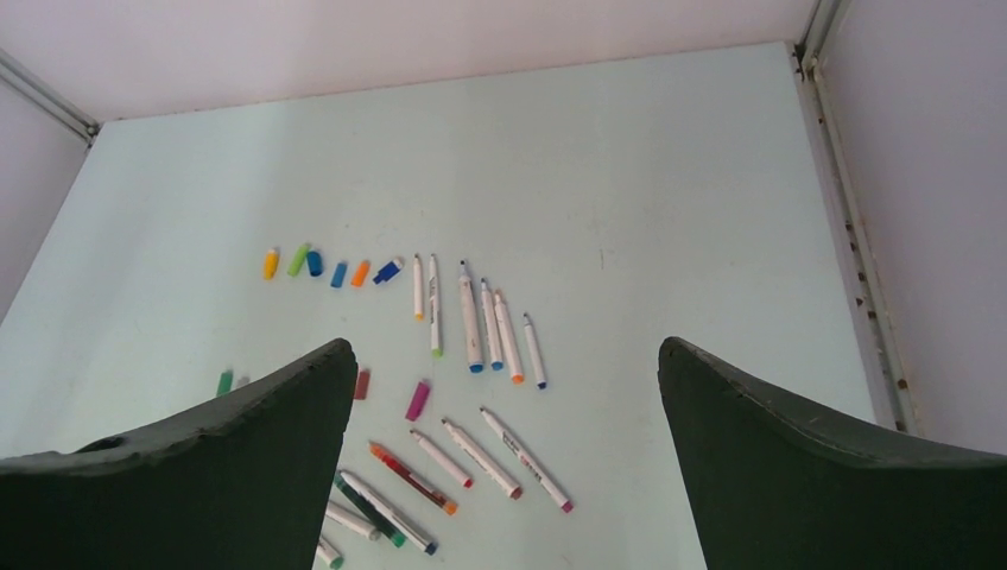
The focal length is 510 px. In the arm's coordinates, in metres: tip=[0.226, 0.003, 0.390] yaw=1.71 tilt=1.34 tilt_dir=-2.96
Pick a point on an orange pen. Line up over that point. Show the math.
Orange pen: at (397, 466)
Where the gripper would land: (594, 475)
Error right in the image ≈ -0.200 m
Error up in the image ≈ 0.014 m
Image right, in the arm's axes = (cos(yaw), sin(yaw)) = (cos(1.71), sin(1.71)) = (-0.139, 0.990)
Image up, in the arm's axes = (-sin(yaw), cos(yaw)) = (-0.990, -0.139)
Move = error right × image right + error up × image up = -0.200 × (-0.139, 0.990) + 0.014 × (-0.990, -0.139) = (0.014, -0.200) m
New position = tip + move = (0.226, 0.003) + (0.014, -0.200) = (0.240, -0.197) m
Distance to move = √(0.014² + (-0.200)²) = 0.200 m
Already lined up (within 0.02 m)? 0.200 ≥ 0.02, so no
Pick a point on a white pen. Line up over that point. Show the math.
White pen: at (460, 436)
Where the gripper would land: (594, 475)
Error right in the image ≈ -0.133 m
Error up in the image ≈ 0.041 m
Image right, in the arm's axes = (cos(yaw), sin(yaw)) = (cos(1.71), sin(1.71)) = (-0.139, 0.990)
Image up, in the arm's axes = (-sin(yaw), cos(yaw)) = (-0.990, -0.139)
Move = error right × image right + error up × image up = -0.133 × (-0.139, 0.990) + 0.041 × (-0.990, -0.139) = (-0.022, -0.137) m
New position = tip + move = (0.226, 0.003) + (-0.022, -0.137) = (0.204, -0.134) m
Distance to move = √((-0.022)² + (-0.137)²) = 0.139 m
Already lined up (within 0.02 m)? 0.139 ≥ 0.02, so no
